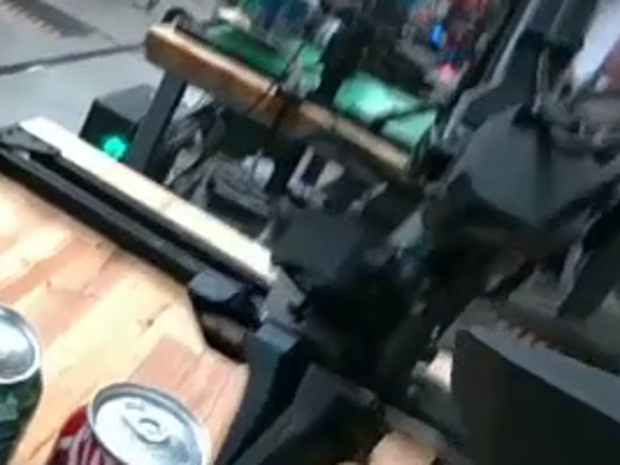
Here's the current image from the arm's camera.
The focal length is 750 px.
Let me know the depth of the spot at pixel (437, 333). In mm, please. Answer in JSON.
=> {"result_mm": 396}
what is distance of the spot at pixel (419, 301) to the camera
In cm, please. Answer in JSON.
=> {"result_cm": 38.3}
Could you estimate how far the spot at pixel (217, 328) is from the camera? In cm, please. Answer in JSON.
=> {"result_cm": 43.8}
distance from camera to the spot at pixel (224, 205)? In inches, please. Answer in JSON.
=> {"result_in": 113.3}
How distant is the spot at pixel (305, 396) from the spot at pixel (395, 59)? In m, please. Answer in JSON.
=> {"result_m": 1.655}
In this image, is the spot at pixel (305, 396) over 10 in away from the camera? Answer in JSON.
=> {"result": true}
